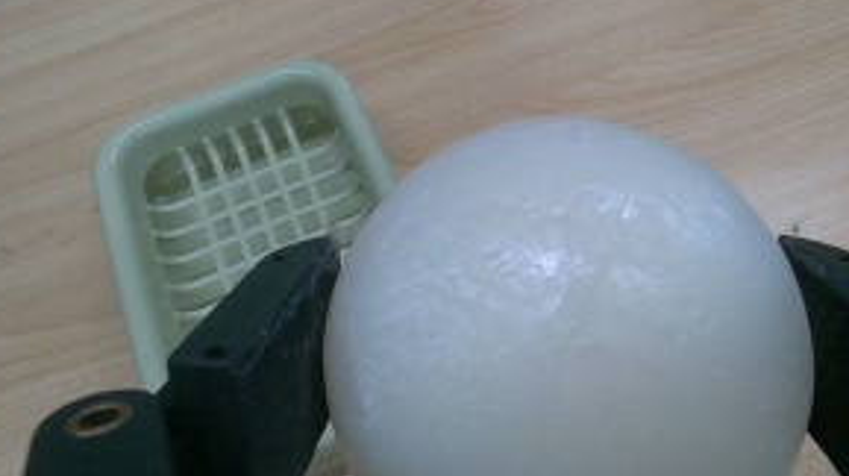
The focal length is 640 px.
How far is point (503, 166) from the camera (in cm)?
8.2
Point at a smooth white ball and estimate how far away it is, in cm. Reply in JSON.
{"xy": [565, 359], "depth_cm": 7.2}
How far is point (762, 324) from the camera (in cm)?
7.7
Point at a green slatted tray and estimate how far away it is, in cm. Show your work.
Location: (239, 204)
Edges: (115, 277), (355, 96)
Apparent size = sqrt((355 - 115)**2 + (277 - 96)**2) = 301 px
Physical size ~ 8.9 cm
Depth = focal length * physical size / apparent size = 640 * 8.9 / 301 = 18.9 cm
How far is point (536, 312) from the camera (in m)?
0.073
